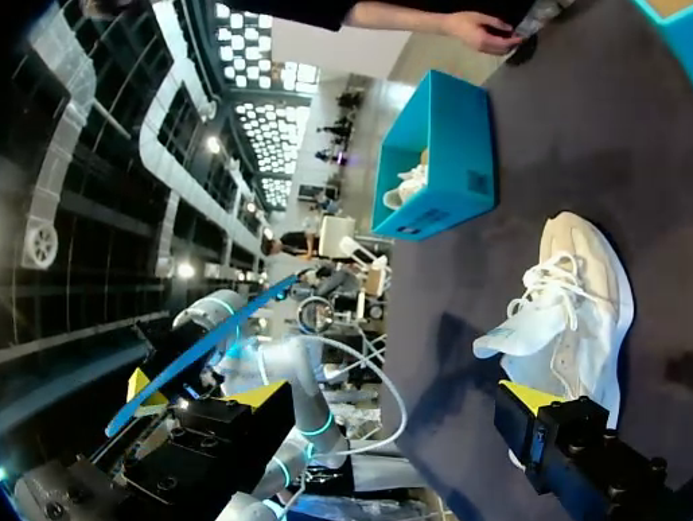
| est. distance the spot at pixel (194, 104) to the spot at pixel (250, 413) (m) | 8.145 |
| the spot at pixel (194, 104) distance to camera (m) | 5.804 |
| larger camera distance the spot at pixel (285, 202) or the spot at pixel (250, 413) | spot at pixel (285, 202) |
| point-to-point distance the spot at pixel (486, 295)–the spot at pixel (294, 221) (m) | 7.798 |
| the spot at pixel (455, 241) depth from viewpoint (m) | 0.593 |
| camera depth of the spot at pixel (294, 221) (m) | 7.961 |
